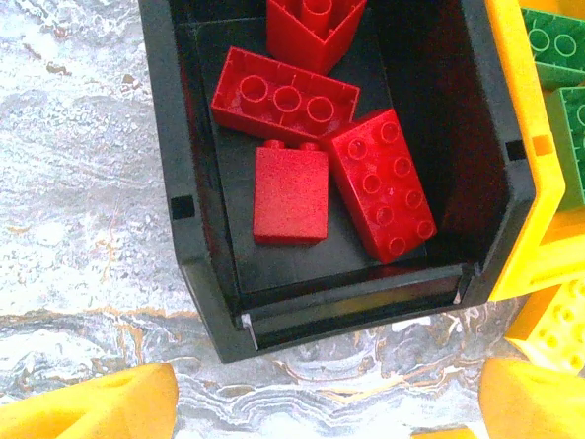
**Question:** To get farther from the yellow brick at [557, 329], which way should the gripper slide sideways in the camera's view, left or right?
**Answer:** left

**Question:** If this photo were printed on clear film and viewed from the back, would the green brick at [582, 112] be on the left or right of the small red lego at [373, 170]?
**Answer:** left

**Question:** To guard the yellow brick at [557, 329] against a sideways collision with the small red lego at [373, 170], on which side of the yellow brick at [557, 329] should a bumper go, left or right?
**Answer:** left

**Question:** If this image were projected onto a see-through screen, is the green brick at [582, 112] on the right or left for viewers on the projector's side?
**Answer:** right

